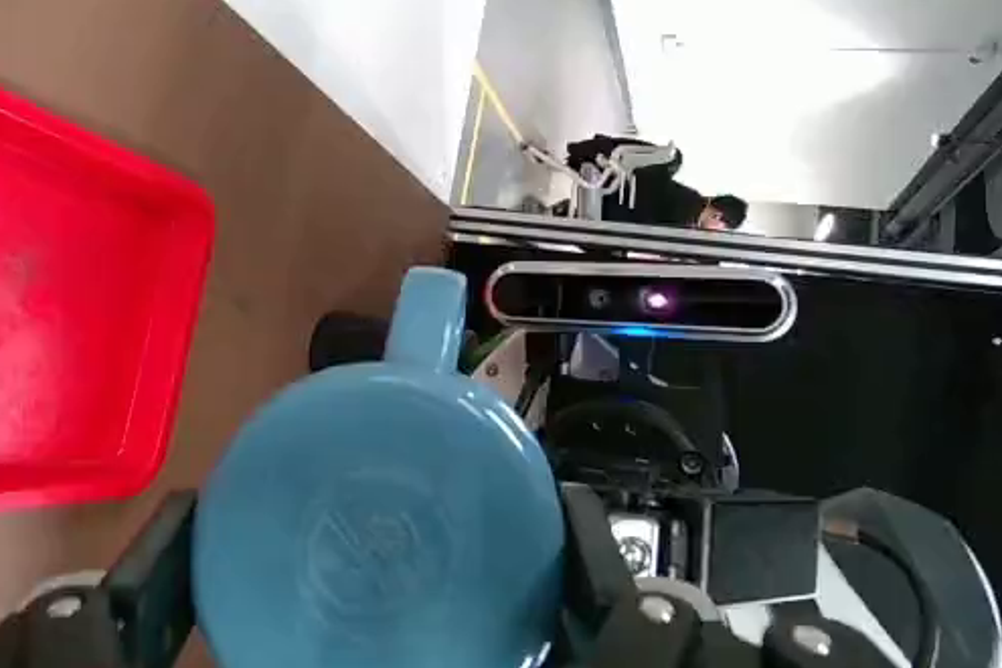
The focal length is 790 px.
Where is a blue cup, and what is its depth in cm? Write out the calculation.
Pixel: (377, 547)
Opposite edges: (198, 612), (543, 456)
Apparent size = √((543 − 198)² + (612 − 456)²) = 379 px
Physical size ≈ 6.3 cm
Depth = focal length × physical size ÷ apparent size = 790 × 6.3 ÷ 379 = 13.1 cm
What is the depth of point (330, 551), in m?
0.130
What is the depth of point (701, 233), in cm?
122.5
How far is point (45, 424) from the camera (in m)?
0.583
